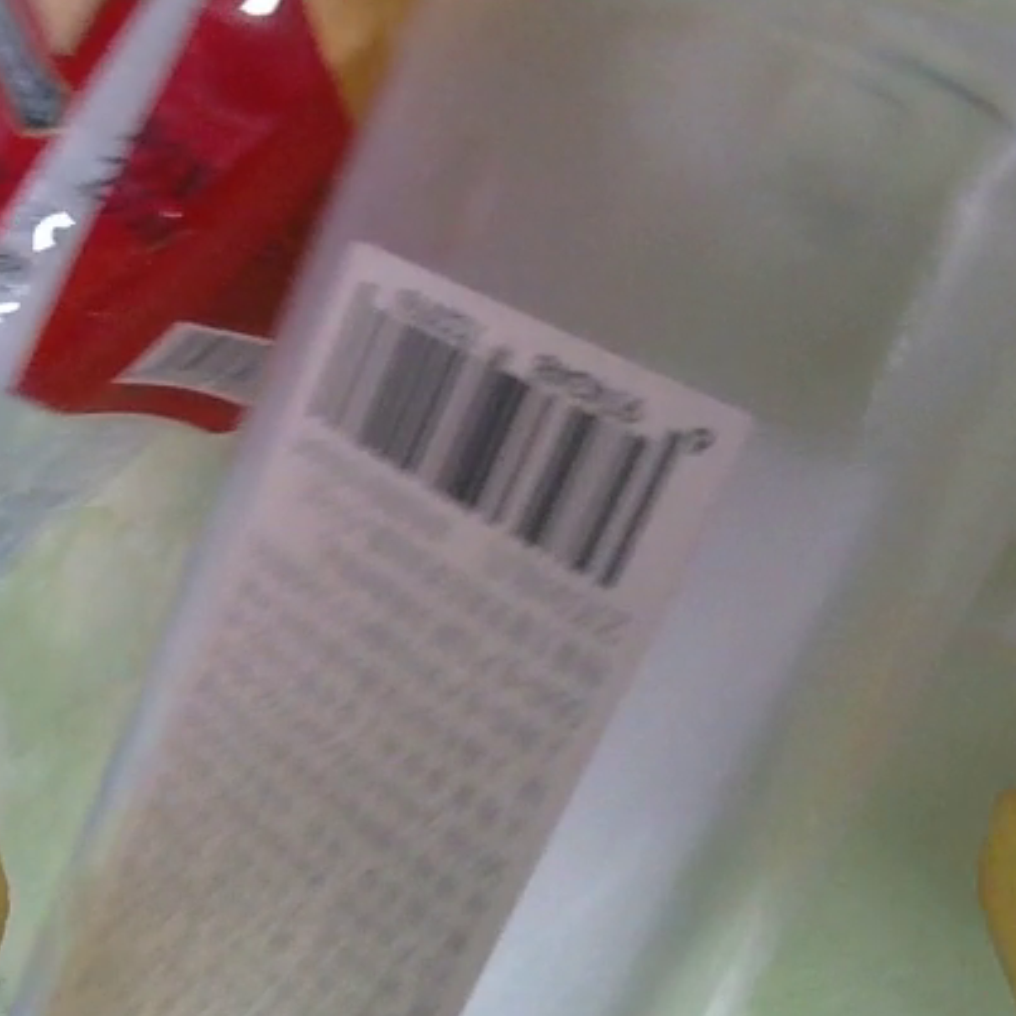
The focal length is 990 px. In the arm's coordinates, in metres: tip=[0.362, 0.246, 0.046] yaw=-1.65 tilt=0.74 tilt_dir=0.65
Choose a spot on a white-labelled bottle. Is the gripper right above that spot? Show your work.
White-labelled bottle: pixel (490, 697)
Where the gripper would land: (489, 852)
Offset right in the picture ~ 0.016 m
Offset up in the picture ~ 0.018 m
Picture right, in the arm's axes = (cos(yaw), sin(yaw)) = (cos(-1.65), sin(-1.65)) = (-0.079, -0.997)
Picture up, in the arm's axes = (-sin(yaw), cos(yaw)) = (0.997, -0.079)
Move = offset right * picture right + offset up * picture up = 0.016 * (-0.079, -0.997) + 0.018 * (0.997, -0.079) = (0.017, -0.017) m
New position = tip + move = (0.362, 0.246) + (0.017, -0.017) = (0.379, 0.229) m
Distance to move = sqrt(0.017**2 + (-0.017)**2) = 0.024 m
Lined up (within 0.02 m)? 0.024 >= 0.02, so no
